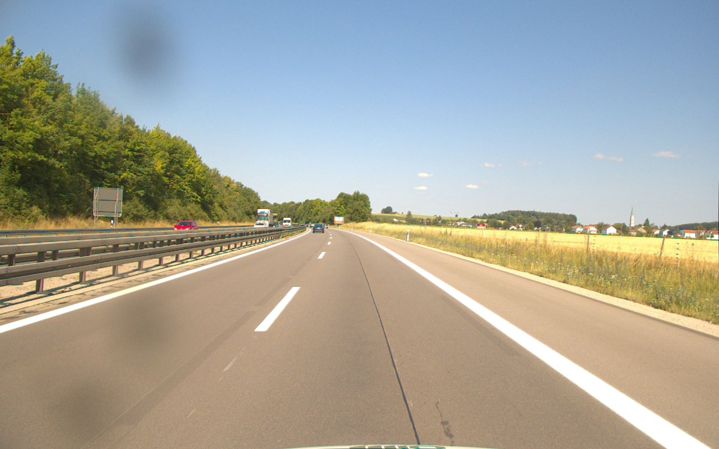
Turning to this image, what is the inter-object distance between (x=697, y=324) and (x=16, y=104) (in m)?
51.1

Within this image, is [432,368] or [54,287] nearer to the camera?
[432,368]

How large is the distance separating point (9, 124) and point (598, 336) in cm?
5031

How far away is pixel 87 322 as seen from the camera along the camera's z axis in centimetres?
904

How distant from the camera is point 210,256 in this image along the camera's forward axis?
84.8 feet

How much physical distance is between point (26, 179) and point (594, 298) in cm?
5096

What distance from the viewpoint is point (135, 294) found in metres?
12.6

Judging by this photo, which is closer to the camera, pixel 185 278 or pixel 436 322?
pixel 436 322

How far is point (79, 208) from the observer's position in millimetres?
57494

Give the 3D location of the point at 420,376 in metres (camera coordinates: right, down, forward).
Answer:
(0.55, 1.48, 6.04)

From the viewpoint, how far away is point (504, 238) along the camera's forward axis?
3658 cm

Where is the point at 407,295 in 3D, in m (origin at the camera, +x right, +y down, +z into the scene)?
(0.89, 1.50, 12.69)

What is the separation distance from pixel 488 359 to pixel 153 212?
76903 millimetres

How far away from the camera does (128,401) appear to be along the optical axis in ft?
16.8

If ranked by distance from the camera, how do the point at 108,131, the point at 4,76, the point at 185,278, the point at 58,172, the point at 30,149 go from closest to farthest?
the point at 185,278 < the point at 4,76 < the point at 30,149 < the point at 58,172 < the point at 108,131

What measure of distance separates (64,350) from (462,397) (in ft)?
15.8

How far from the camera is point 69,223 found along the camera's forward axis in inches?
1985

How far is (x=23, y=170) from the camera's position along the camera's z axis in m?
53.8

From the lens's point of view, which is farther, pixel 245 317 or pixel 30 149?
pixel 30 149

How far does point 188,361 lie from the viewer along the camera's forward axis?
6.64 metres

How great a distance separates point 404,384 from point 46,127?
53.6 m

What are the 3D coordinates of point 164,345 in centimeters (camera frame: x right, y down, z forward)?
(-248, 147, 748)

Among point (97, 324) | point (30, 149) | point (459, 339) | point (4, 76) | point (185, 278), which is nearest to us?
point (459, 339)
